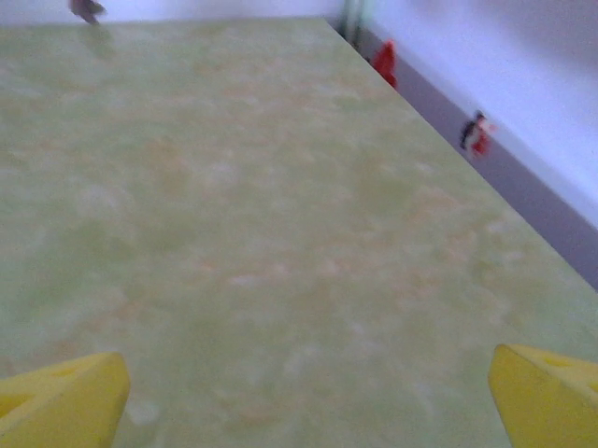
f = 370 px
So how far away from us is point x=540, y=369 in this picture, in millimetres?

Its depth is about 76 millimetres.

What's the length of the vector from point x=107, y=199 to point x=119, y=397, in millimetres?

They're about 172 millimetres apart.

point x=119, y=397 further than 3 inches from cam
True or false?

True.

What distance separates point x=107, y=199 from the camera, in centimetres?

Somewhere near 23.2 centimetres.

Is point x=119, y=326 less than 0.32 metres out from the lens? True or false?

True.

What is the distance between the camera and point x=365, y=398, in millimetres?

Somewhere near 170 millimetres.

